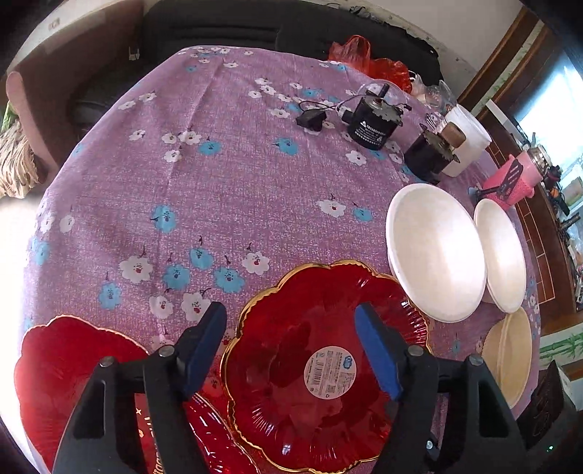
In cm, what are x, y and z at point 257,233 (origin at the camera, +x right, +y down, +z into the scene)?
(-2.8, -1.0, 18.3)

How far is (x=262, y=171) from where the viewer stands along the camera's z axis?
0.687 feet

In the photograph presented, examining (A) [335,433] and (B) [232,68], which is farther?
(B) [232,68]

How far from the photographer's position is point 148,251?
15.2 cm

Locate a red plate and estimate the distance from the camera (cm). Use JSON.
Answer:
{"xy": [321, 350], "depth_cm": 15.7}

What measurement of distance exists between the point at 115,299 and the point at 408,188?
26.5 cm

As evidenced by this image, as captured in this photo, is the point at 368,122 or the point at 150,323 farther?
the point at 368,122

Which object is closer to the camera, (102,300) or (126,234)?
(102,300)

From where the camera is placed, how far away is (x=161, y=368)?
6.3 cm

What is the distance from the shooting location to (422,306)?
0.151 m

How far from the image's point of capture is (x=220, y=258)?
0.168 m

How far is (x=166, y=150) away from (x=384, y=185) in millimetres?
248

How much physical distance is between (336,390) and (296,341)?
0.178ft

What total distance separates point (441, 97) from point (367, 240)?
1134 millimetres

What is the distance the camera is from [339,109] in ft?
0.912

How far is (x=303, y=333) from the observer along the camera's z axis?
0.156 metres

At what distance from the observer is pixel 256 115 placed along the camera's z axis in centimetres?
24.4

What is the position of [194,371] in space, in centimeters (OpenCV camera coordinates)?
(-3.7, 4.8, 7.0)
